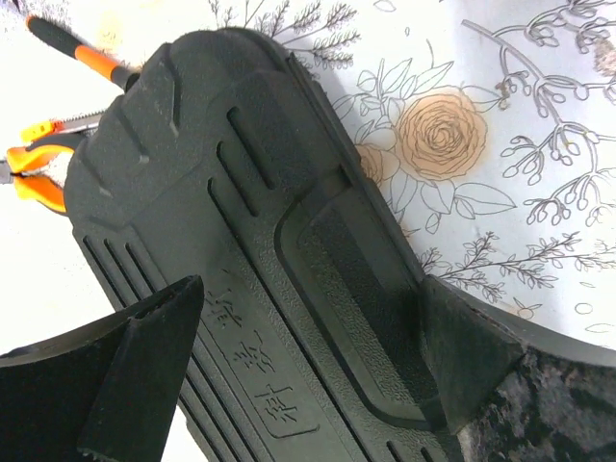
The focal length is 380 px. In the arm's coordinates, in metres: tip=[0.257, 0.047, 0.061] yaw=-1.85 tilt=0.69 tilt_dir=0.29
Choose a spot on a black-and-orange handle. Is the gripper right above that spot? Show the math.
Black-and-orange handle: pixel (50, 33)
Going straight down, the gripper lands at: (309, 282)
Gap right in the picture: about -0.194 m
Gap up in the picture: about 0.114 m
Picture right, in the arm's axes = (cos(yaw), sin(yaw)) = (cos(-1.85), sin(-1.85)) = (-0.276, -0.961)
Picture up, in the arm's axes = (-sin(yaw), cos(yaw)) = (0.961, -0.276)
Move = gap right * picture right + gap up * picture up = -0.194 * (-0.276, -0.961) + 0.114 * (0.961, -0.276) = (0.163, 0.155) m
New position = tip + move = (0.257, 0.047) + (0.163, 0.155) = (0.420, 0.202) m
Distance to move = sqrt(0.163^2 + 0.155^2) = 0.225 m
Lined up (within 0.02 m)? 0.225 >= 0.02, so no
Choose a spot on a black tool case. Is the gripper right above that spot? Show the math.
Black tool case: pixel (218, 172)
Going straight down, the gripper lands at: (309, 282)
Gap right in the picture: about -0.032 m
Gap up in the picture: about 0.044 m
Picture right, in the arm's axes = (cos(yaw), sin(yaw)) = (cos(-1.85), sin(-1.85)) = (-0.276, -0.961)
Picture up, in the arm's axes = (-sin(yaw), cos(yaw)) = (0.961, -0.276)
Move = gap right * picture right + gap up * picture up = -0.032 * (-0.276, -0.961) + 0.044 * (0.961, -0.276) = (0.051, 0.019) m
New position = tip + move = (0.257, 0.047) + (0.051, 0.019) = (0.308, 0.066) m
Distance to move = sqrt(0.051^2 + 0.019^2) = 0.054 m
Lined up (within 0.02 m)? 0.054 >= 0.02, so no
